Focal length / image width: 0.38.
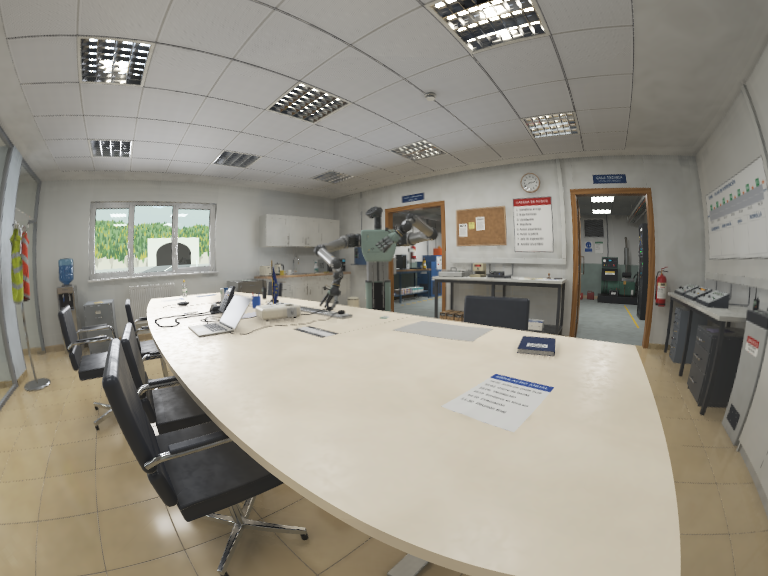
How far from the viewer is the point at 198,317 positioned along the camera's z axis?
189.7 cm

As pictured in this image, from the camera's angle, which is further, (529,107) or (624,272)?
(624,272)

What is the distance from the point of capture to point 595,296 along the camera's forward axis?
7532 mm

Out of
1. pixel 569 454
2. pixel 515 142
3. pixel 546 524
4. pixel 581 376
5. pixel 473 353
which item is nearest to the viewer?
pixel 546 524

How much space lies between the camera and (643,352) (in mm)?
2684

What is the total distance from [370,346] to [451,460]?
0.82m

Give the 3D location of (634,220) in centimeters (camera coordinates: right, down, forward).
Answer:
(754.3, -203.2, 646.7)

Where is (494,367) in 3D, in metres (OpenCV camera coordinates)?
(0.387, 0.279, 0.960)

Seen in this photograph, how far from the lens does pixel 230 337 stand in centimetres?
138.1

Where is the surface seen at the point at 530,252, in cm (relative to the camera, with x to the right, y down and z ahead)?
(212.2, -51.4, 389.5)

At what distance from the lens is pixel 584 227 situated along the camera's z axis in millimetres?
7591

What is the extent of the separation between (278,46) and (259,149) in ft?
6.73

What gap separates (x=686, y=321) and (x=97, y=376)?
5.47 metres

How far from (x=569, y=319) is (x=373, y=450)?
13.198ft

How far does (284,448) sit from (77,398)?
288.8 cm

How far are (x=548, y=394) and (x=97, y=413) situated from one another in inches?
116.88

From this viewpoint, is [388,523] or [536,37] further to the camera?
[536,37]

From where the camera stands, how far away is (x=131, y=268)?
3508 millimetres

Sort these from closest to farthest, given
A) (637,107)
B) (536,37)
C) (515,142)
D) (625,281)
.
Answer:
(536,37) < (637,107) < (515,142) < (625,281)

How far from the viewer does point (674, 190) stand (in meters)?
2.36

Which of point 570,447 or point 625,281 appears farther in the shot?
point 625,281

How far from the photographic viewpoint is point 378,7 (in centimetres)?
114.9

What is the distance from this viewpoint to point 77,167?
2.20 meters
